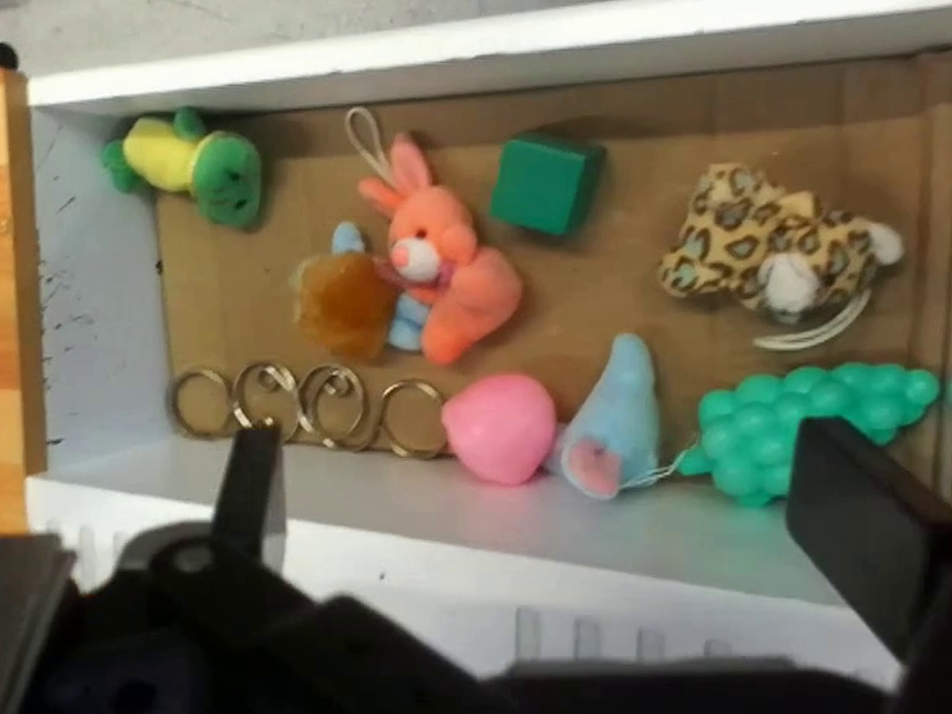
<question>If you numbered the blue toy at (616, 409) and the brown toy at (342, 305) from right to left, which would get number 1: the brown toy at (342, 305) or the blue toy at (616, 409)?</question>
<answer>The blue toy</answer>
<question>If a reach ended at the green block at (544, 184) instead of the leopard-print toy at (767, 242), which way must the arm go to fix it, right or left?</question>
<answer>Right</answer>
<question>If this camera image were flipped horizontally once, which side of the orange toy at (466, 269) would the yellow-and-green toy at (201, 167) be on: left or right?</question>
<answer>Right</answer>
<question>Reading the photo as a north-up map, which of the yellow-and-green toy at (201, 167) or the brown toy at (342, 305) would you reach first when walking in from its northern edge?</question>
<answer>The yellow-and-green toy</answer>
<question>Suppose the robot wants the leopard-print toy at (767, 242) to leave its view as fast as possible. Should it rotate the camera left or right?</question>
<answer>Left</answer>
